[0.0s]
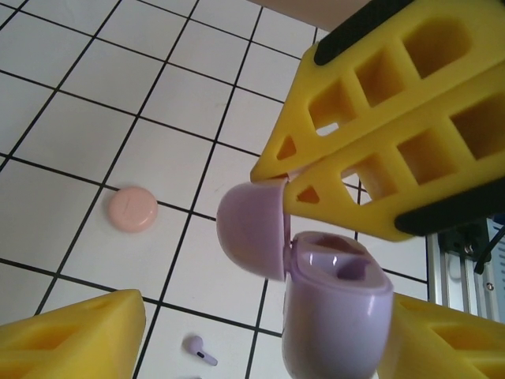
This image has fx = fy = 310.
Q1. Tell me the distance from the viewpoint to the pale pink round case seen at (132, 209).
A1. 31.5 cm.

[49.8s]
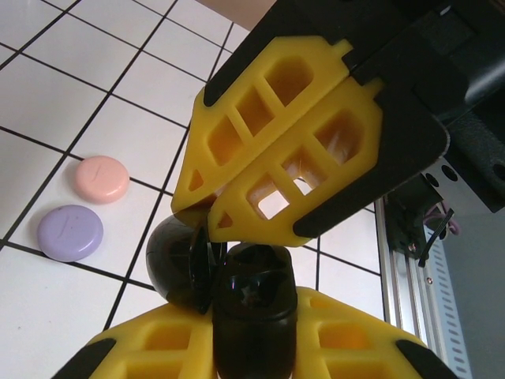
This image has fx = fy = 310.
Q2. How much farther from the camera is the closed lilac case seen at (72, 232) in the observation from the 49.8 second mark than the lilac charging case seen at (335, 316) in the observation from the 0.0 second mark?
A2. 20.1 cm.

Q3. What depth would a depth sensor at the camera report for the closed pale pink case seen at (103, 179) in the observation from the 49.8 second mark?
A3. 29.1 cm.

